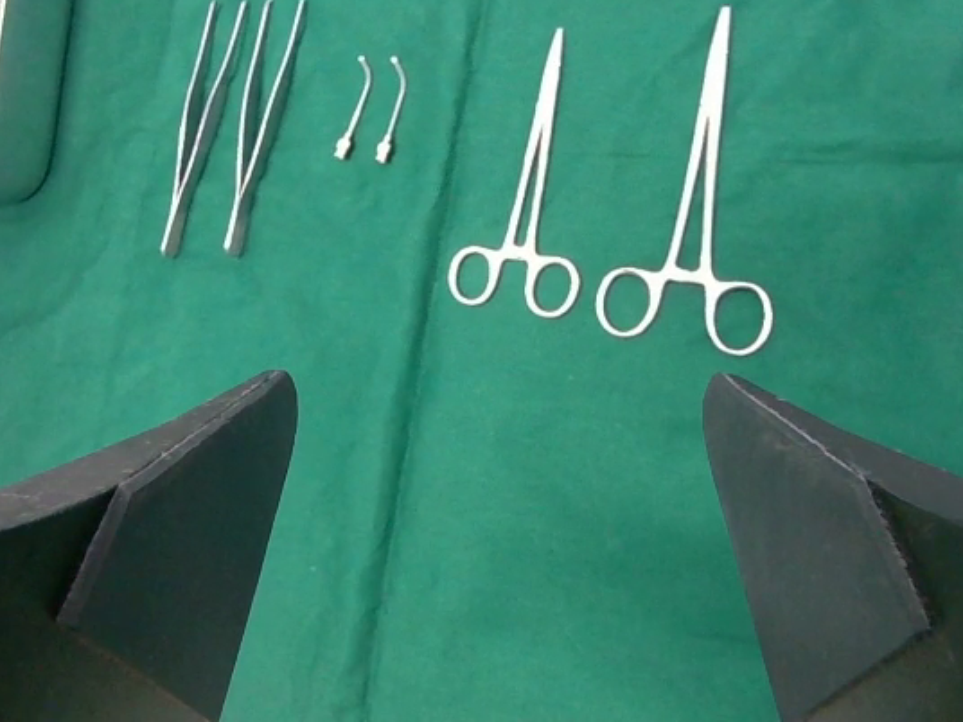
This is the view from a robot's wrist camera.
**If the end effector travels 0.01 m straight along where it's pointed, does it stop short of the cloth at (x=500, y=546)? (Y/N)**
Y

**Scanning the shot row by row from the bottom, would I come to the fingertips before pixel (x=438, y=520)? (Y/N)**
N.

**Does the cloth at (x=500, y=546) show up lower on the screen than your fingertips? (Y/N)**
Y.

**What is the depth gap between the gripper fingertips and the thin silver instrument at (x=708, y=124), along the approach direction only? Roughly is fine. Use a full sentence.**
Along the tool axis, the thin silver instrument at (x=708, y=124) sits beyond the tool tip by 0.15 m.

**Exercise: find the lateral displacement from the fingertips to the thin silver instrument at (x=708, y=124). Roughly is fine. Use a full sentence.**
The lateral shift required before the jaws line up with the thin silver instrument at (x=708, y=124) is 0.09 m to the right.

